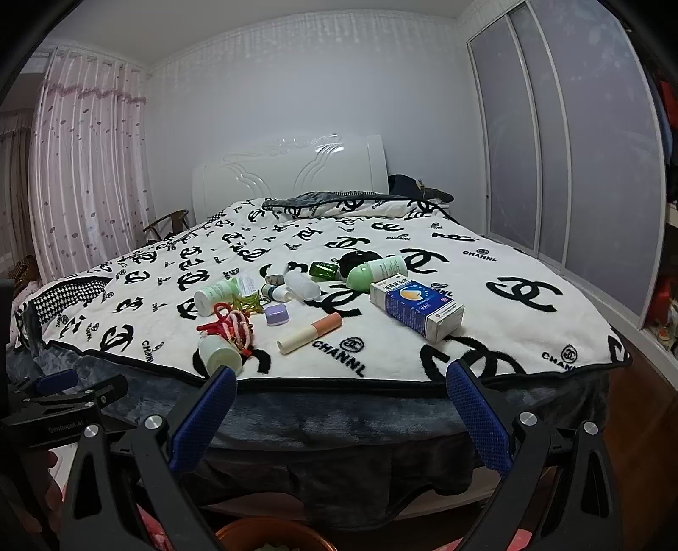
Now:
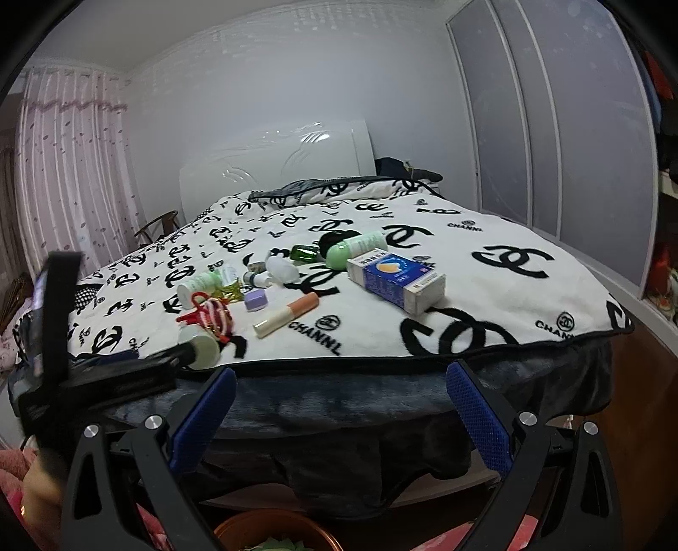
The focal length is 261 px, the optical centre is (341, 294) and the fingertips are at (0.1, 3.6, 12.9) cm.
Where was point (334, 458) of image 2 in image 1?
[344, 472]
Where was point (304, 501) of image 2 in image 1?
[309, 511]
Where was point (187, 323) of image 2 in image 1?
[208, 333]
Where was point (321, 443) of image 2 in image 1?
[337, 458]
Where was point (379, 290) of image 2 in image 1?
[401, 316]
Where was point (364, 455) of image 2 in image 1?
[374, 470]
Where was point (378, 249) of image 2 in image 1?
[399, 275]
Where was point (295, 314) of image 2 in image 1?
[318, 333]
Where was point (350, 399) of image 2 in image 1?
[372, 419]
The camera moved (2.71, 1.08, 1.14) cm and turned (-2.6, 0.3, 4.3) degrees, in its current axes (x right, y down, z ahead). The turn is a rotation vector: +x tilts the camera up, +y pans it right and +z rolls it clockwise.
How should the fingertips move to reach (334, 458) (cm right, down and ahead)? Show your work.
Same point in image 1: (344, 472)
Lens distortion: too large to triangulate
Depth ~ 22.6 cm
Right of the camera ~ -0.7 cm
Down from the camera ~ 16.5 cm
From the fingertips = (right, down, depth) - fingertips = (-0.7, 16.5, 22.6) - (0.1, 3.6, 12.9) = (-0.8, 12.9, 9.7) cm
Between the fingers? no
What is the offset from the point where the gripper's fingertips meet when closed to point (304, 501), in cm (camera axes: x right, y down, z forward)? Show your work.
Same point in image 1: (309, 511)
Lens distortion: too large to triangulate
Depth ~ 24.2 cm
Right of the camera ~ -4.5 cm
Down from the camera ~ 25.3 cm
From the fingertips = (right, down, depth) - fingertips = (-4.5, 25.3, 24.2) - (0.1, 3.6, 12.9) = (-4.6, 21.7, 11.3) cm
Between the fingers? no
